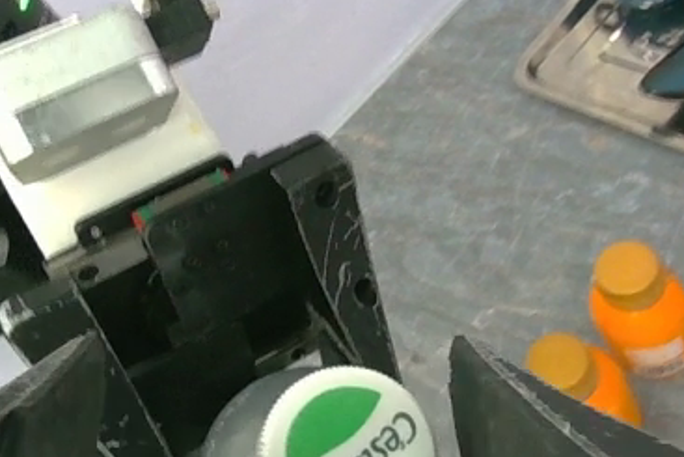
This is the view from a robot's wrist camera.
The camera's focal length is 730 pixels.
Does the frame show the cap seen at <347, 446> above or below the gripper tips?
In the frame, the cap seen at <347, 446> is below the gripper tips.
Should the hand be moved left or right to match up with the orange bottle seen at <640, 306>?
Right, as far as I can tell.
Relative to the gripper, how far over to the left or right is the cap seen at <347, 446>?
Around 12 millimetres right.
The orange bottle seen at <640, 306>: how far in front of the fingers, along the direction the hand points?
It's 188 millimetres.
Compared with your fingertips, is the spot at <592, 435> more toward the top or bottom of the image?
The spot at <592, 435> is closer to the bottom edge than the fingertips.
